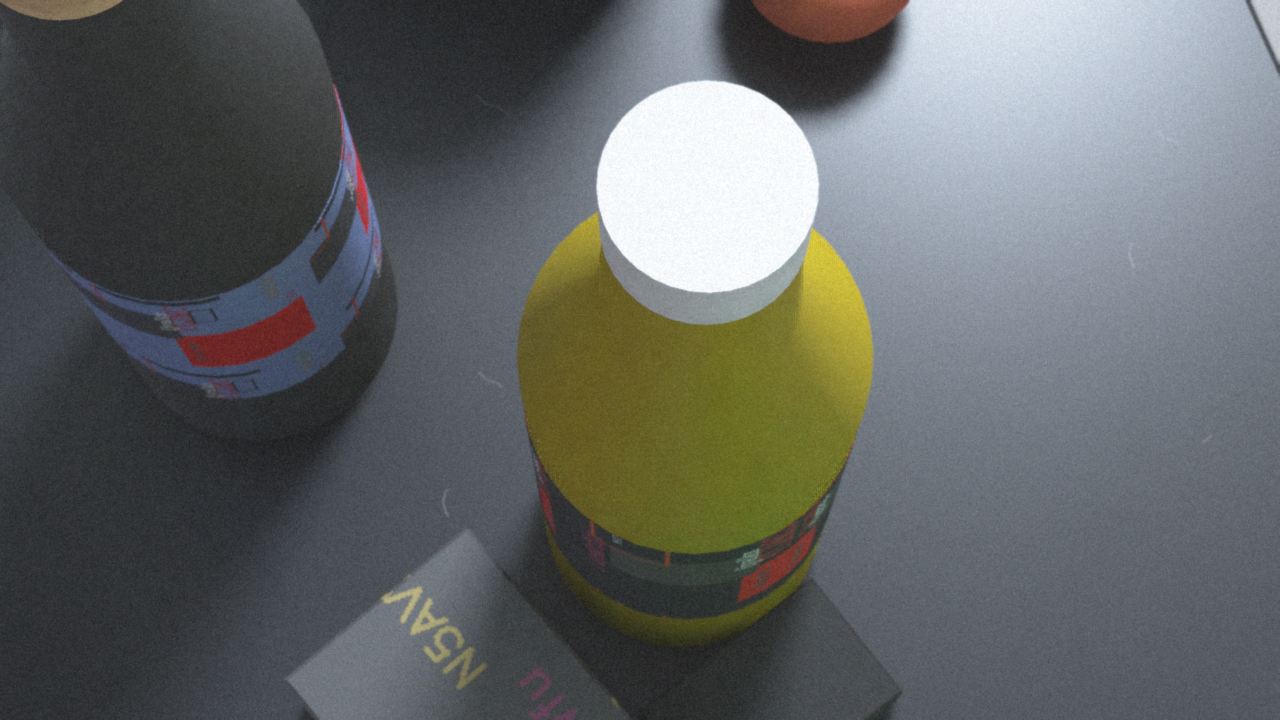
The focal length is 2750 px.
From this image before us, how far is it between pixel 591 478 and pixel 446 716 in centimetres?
11.2

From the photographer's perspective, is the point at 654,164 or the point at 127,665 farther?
the point at 127,665

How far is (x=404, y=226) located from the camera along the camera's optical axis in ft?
2.01

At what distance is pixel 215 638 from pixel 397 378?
0.07 meters

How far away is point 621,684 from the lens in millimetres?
587

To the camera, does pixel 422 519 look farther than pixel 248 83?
Yes

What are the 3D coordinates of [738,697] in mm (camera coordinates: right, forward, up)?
(20, 568, -70)

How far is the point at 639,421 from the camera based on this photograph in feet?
1.42

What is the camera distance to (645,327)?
39.8cm

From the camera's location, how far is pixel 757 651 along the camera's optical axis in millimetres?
571

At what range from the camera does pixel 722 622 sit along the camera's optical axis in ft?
1.84

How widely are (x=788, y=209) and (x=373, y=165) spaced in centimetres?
25.8

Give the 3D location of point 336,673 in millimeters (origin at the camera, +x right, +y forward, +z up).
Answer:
(-61, 549, -63)

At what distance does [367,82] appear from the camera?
24.42 inches

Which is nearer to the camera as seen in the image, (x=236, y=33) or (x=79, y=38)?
(x=79, y=38)

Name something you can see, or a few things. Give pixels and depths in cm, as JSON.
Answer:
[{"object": "bottle", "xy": [693, 371], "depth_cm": 41.0}]

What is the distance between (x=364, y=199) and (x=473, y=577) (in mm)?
80

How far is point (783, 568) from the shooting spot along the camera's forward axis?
52.9 centimetres
